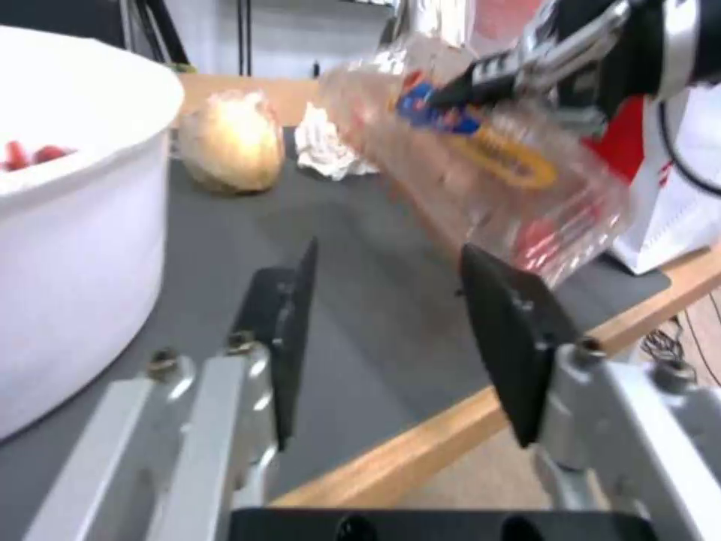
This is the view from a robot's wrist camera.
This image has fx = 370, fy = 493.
Camera-to-point 553,266 range? Use a full sentence. The estimated depth of point 553,266 from the camera is 18.5 centimeters.
How far from the camera would you say point 245,225 is? Use a full sentence. Point 245,225 is at a depth of 30.0 centimeters.
What is the distance between point 538,68 and point 611,25, measured point to point? Use a full sentence. distance from point 538,68 to point 611,25 is roughly 3.5 centimeters
